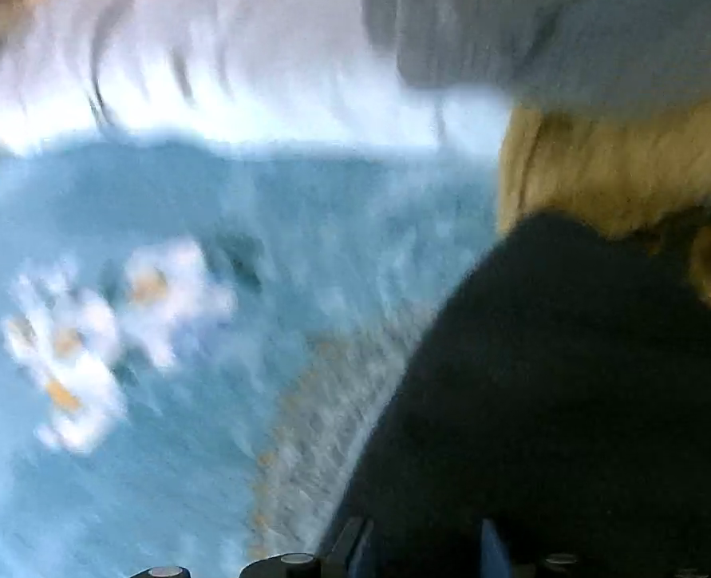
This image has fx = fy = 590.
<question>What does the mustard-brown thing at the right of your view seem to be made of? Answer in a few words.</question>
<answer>Soft fabric</answer>
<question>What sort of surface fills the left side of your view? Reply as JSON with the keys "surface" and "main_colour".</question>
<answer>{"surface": "patterned fabric", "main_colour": "blue"}</answer>
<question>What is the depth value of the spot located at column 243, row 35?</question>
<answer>35.8 centimetres</answer>
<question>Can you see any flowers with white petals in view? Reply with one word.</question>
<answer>Yes</answer>
